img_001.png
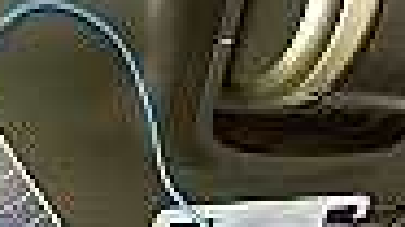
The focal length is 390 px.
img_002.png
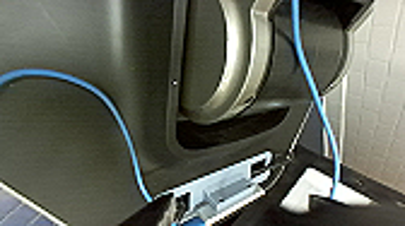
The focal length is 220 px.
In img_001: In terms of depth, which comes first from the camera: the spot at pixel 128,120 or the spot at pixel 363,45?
spot at pixel 363,45
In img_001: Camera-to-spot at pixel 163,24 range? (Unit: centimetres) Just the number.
24
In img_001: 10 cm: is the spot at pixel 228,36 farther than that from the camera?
Yes.
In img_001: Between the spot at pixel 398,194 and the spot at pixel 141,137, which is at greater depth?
spot at pixel 398,194
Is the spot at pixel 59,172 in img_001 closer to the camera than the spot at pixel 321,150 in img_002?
Yes.
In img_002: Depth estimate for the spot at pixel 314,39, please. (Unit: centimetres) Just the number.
18
